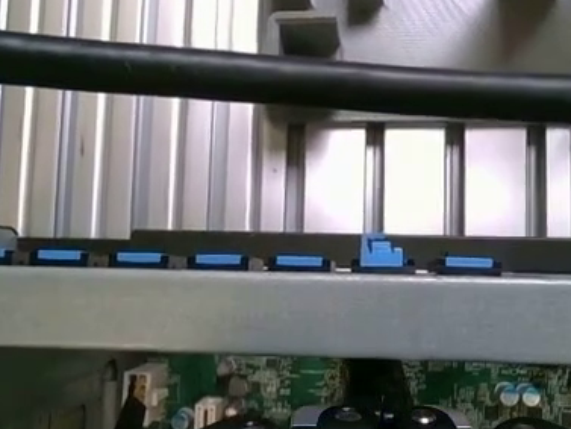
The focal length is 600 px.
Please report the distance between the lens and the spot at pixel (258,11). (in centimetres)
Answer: 30.5cm
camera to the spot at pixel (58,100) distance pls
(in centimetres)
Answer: 31.6cm
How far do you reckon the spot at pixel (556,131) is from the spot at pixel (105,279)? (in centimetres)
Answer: 23.8cm
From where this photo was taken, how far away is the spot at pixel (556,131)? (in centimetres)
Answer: 28.4cm
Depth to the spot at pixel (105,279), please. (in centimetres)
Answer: 12.7cm
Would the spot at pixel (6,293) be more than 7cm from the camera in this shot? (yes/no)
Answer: Yes
